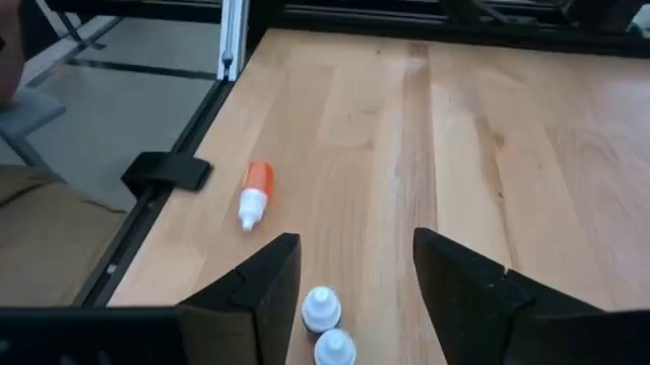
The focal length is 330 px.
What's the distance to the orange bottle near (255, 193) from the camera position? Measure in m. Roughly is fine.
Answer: 0.21 meters
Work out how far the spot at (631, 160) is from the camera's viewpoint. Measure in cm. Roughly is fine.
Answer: 25 centimeters
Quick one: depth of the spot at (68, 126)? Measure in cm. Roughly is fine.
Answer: 147 centimeters
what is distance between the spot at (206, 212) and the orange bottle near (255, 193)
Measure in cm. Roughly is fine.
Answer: 4 centimeters
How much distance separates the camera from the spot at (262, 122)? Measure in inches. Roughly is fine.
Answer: 11 inches
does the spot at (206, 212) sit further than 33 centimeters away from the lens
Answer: No
